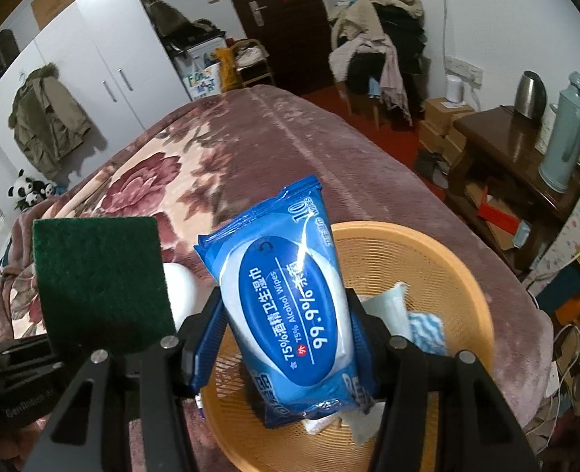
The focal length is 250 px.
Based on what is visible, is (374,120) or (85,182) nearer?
(85,182)

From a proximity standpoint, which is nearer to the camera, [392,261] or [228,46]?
[392,261]

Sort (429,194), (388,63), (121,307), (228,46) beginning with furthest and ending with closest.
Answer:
1. (228,46)
2. (388,63)
3. (429,194)
4. (121,307)

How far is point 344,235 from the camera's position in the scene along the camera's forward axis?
28.0cm

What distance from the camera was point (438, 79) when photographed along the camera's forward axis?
111.4 cm

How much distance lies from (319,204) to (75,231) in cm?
14.9

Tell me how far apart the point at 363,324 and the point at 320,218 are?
51 mm

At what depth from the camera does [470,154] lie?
75.9cm

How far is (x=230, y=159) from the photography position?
63.5 cm

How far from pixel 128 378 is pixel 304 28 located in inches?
101.70

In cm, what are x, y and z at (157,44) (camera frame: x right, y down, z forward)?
(-84.9, -125.7, 108.7)

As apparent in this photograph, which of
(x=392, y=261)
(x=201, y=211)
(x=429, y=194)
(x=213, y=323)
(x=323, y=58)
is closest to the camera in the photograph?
(x=213, y=323)

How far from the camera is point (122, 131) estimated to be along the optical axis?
4.500 ft

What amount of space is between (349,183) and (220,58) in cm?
158.0

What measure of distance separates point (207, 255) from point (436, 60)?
169.3 centimetres

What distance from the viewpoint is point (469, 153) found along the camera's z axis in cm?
76.1

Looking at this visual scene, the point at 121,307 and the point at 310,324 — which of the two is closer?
the point at 310,324

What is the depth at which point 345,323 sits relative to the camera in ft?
0.312

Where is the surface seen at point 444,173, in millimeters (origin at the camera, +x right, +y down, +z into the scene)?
(813, -322, 1088)

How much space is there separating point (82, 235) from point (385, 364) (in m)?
0.174

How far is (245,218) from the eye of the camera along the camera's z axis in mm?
122

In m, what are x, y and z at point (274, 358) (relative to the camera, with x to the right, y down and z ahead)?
(-0.006, 0.052, 0.096)

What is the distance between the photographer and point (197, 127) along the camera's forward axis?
2.950ft
